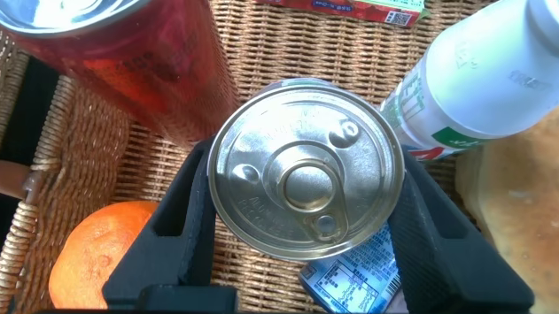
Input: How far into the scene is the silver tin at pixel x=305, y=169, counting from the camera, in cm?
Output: 9.1 centimetres
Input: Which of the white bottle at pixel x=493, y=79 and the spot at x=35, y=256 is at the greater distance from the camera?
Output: the spot at x=35, y=256
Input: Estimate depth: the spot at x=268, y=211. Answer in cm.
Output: 9.6 centimetres
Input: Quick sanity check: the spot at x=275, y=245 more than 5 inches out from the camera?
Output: no
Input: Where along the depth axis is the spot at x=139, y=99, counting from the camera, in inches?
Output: 4.1 inches
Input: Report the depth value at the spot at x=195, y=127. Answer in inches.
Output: 5.7 inches
